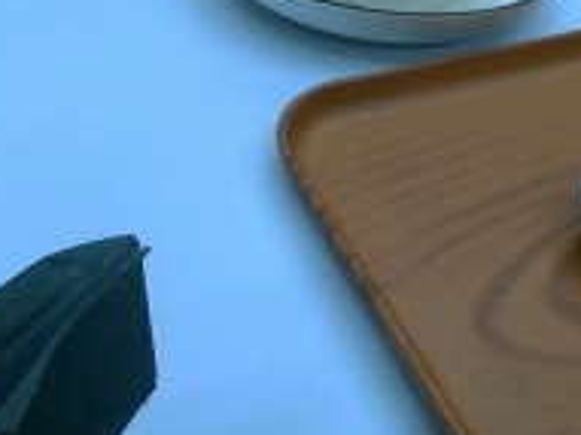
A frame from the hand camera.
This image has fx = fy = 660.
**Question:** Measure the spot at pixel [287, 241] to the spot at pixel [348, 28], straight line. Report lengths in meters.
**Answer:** 0.105 m

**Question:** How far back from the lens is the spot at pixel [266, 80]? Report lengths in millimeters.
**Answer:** 280 mm

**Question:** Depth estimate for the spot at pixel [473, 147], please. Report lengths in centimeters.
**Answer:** 24.6 cm

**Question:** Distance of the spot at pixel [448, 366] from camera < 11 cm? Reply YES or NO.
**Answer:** NO

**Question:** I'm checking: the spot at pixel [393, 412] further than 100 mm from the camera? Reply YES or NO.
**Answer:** YES

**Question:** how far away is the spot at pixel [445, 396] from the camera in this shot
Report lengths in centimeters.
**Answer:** 17.2 cm

